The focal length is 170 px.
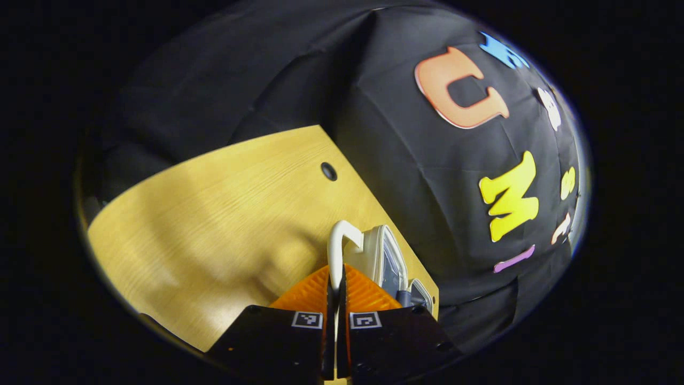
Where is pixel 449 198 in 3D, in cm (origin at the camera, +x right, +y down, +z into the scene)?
(34.4, 1.3, 46.3)

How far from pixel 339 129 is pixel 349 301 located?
477 mm

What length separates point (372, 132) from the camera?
0.440 meters

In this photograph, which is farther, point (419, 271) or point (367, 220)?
point (419, 271)

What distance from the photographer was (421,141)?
41.3cm

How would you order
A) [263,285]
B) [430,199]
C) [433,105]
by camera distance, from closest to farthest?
[263,285] < [433,105] < [430,199]

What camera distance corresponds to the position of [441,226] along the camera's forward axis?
1.696 ft

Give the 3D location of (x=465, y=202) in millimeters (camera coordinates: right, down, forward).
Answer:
(410, 30, 449)

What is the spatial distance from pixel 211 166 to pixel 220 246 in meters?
0.129

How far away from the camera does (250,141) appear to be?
0.266 metres

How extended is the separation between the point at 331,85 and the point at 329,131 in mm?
163

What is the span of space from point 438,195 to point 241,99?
676 millimetres

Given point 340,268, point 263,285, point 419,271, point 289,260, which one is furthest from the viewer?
point 419,271

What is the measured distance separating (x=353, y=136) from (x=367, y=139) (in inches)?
1.64

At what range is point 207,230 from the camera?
5.93 inches

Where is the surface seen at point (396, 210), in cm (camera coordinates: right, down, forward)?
(18.6, 6.3, 54.2)

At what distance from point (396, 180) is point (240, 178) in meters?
0.418

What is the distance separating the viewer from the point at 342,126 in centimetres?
45.6

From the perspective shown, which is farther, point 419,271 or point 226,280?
point 419,271

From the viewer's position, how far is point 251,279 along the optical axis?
0.163 metres

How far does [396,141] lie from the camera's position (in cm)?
43.4

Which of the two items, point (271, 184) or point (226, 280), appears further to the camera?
point (271, 184)

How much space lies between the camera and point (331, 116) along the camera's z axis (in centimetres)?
44.8
